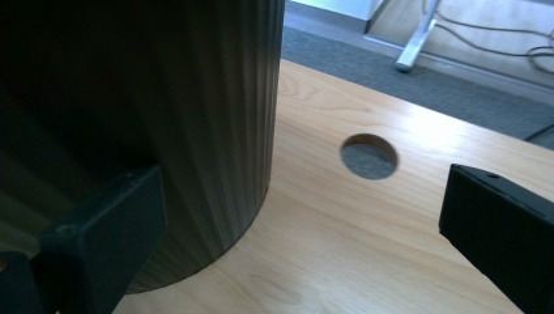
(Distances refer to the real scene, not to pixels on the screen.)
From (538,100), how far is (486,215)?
1603mm

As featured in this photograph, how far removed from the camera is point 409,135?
25.8cm

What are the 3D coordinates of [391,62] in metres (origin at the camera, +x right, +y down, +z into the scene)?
(0.558, -0.459, 1.376)

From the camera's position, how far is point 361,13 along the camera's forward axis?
1.45m

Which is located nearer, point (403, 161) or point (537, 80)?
point (403, 161)

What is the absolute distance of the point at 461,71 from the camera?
1.34 metres

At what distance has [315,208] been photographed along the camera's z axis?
214mm

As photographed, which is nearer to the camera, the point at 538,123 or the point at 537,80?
the point at 538,123

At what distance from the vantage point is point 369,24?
148.7 cm

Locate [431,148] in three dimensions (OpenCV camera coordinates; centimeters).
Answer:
(13.7, -0.7, 24.9)

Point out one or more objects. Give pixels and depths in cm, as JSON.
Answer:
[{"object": "bin wall", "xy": [162, 118], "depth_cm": 8.3}]

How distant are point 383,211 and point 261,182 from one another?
96 mm

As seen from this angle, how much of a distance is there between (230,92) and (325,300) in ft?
0.48

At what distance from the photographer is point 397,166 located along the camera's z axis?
0.24m

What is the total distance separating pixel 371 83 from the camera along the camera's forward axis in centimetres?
128.3

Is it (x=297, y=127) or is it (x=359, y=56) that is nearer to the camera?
(x=297, y=127)

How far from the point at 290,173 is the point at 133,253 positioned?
0.17 m

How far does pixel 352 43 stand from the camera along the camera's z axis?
4.805 feet
